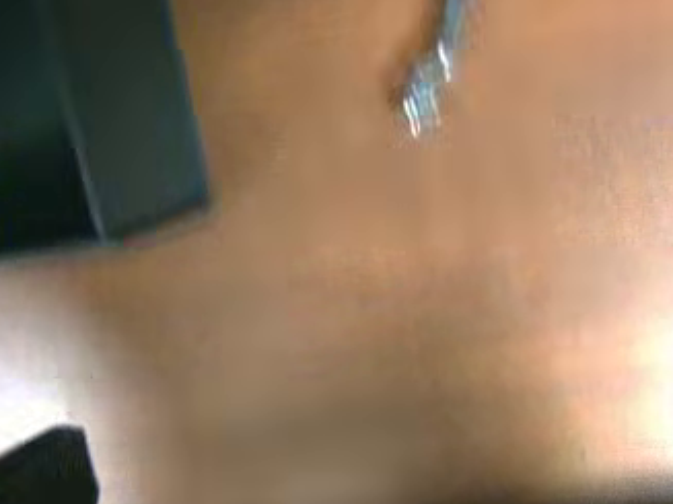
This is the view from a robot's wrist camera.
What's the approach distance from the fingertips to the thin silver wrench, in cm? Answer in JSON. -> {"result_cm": 21.6}
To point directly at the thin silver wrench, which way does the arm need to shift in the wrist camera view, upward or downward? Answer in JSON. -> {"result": "up"}
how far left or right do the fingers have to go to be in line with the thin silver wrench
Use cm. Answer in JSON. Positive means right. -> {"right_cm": 0.8}
